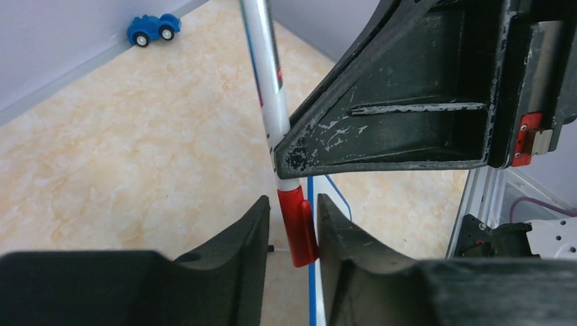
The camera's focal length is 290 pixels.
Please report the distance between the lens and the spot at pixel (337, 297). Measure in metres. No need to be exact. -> 0.08 m.
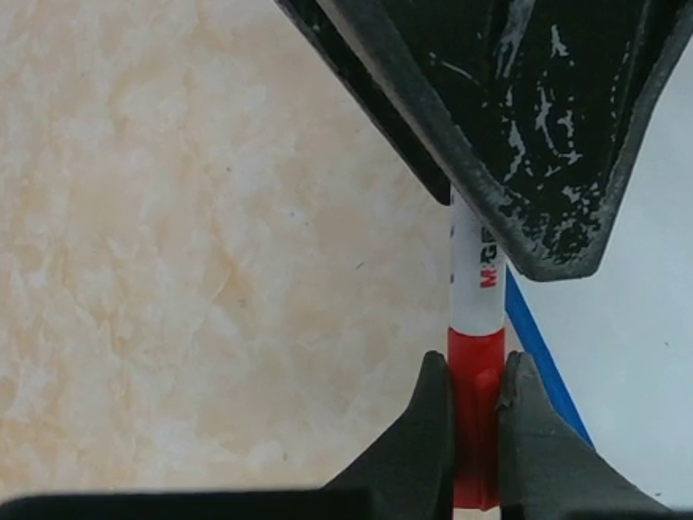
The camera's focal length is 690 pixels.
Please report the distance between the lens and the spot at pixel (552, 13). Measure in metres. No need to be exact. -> 0.08 m.
